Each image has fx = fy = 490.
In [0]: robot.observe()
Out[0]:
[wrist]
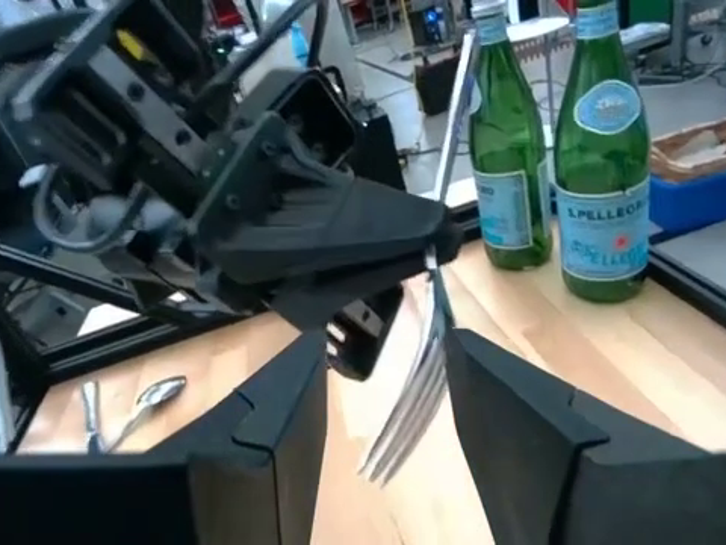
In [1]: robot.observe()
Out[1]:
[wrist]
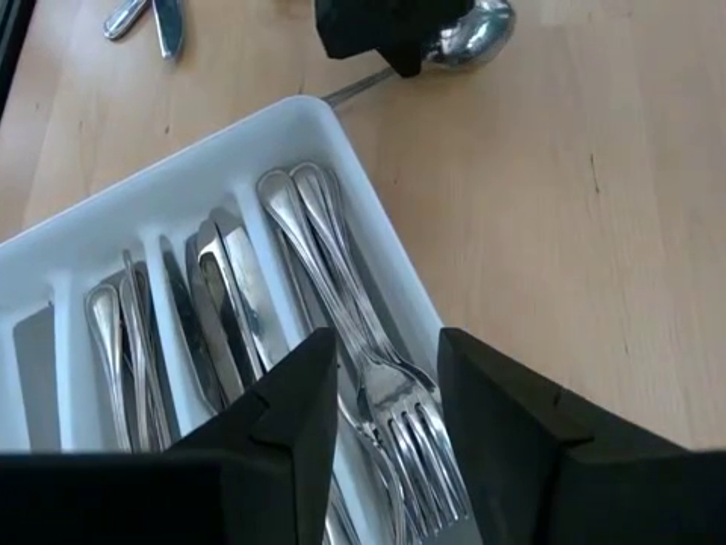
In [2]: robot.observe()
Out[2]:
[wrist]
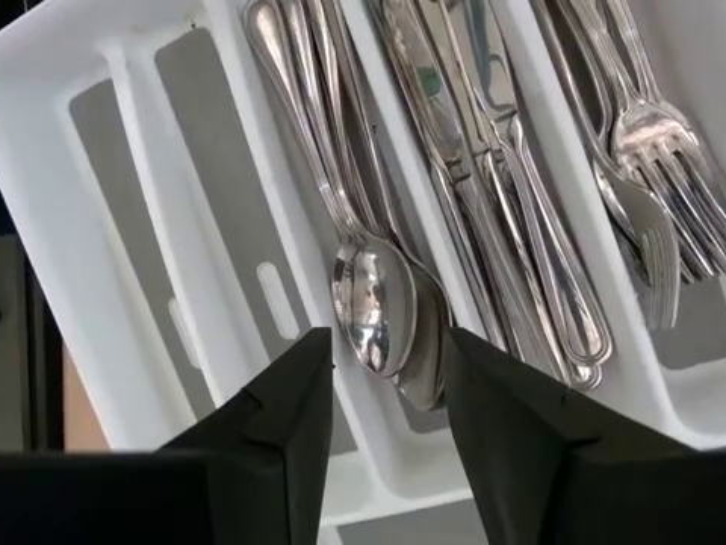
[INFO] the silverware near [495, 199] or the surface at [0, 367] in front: silverware near [495, 199]
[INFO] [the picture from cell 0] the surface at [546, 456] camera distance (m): 0.066
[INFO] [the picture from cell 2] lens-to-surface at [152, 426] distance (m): 0.254
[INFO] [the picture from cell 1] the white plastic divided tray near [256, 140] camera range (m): 0.254
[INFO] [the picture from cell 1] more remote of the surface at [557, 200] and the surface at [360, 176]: surface at [557, 200]
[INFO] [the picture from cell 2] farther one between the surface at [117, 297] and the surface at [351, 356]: surface at [117, 297]
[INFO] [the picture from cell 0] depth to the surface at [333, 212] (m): 0.157
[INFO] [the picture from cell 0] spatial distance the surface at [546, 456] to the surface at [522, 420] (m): 0.007
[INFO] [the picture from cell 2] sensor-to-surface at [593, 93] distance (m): 0.198
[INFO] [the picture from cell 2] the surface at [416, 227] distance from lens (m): 0.213
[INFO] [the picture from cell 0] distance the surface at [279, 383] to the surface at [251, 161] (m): 0.115
